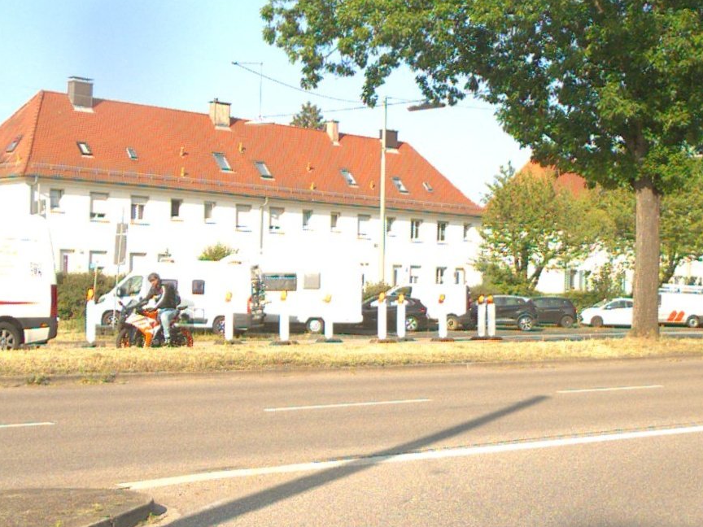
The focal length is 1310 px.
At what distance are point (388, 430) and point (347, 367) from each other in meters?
7.78

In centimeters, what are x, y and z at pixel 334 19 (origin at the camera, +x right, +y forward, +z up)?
(-41, 3106, 548)

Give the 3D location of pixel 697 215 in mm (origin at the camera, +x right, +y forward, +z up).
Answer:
(19574, 74455, 2622)

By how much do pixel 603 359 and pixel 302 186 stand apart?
172 ft

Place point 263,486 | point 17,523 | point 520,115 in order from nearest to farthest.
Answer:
point 17,523
point 263,486
point 520,115

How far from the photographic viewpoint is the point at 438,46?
32.3m

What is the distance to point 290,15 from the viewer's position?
31.8m

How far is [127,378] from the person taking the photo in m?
18.9

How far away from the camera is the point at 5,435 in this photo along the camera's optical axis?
1297 cm

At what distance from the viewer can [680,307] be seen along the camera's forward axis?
72.6m

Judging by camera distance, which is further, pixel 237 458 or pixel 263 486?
pixel 237 458

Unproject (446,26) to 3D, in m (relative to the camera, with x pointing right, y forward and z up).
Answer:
(2.05, 28.45, 4.88)

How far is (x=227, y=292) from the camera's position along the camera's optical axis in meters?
45.8

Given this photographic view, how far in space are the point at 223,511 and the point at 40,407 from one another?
734 cm

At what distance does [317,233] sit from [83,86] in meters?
16.3

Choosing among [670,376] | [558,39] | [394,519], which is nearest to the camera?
[394,519]

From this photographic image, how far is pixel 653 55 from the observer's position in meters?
29.6

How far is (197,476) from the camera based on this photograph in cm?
1042

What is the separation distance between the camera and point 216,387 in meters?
19.2

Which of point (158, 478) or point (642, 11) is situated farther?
point (642, 11)

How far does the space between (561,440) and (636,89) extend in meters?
16.3

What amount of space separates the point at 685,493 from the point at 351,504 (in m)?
2.99
